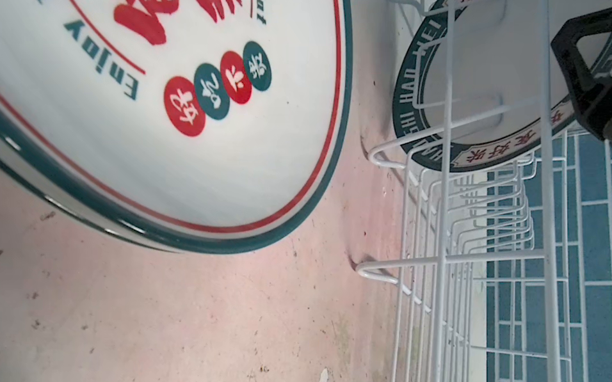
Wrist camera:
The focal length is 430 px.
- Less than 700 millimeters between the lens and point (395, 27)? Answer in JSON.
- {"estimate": true}
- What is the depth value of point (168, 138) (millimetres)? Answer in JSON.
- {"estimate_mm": 139}
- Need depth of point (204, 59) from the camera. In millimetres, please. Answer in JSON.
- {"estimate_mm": 161}
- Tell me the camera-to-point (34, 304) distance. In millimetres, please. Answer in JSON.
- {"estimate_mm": 113}
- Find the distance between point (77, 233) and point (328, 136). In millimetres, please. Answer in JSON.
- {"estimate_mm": 116}
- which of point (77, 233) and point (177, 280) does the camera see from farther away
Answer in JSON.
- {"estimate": "point (177, 280)"}
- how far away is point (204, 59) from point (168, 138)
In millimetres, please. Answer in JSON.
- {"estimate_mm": 36}
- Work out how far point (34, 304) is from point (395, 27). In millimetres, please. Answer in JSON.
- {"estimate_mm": 368}
